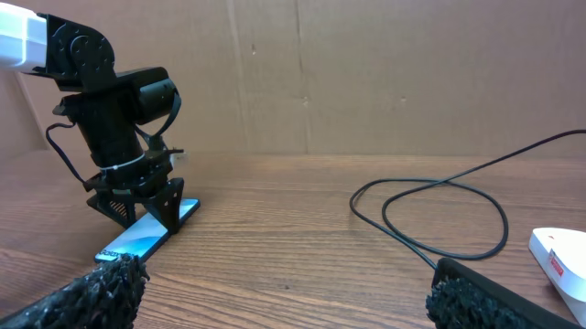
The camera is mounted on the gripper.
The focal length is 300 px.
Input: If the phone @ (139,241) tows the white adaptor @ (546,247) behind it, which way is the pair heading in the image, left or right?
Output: left
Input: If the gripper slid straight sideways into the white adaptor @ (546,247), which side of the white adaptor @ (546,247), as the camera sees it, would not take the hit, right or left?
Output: right
